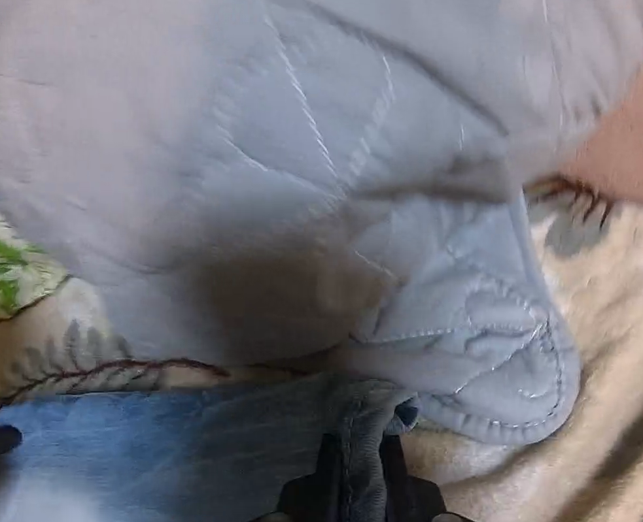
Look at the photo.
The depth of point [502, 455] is 12.1 centimetres.
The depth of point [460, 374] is 12.9 centimetres.
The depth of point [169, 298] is 13.4 centimetres.
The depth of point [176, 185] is 10.6 centimetres.
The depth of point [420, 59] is 8.8 centimetres.
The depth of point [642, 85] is 15.5 centimetres.
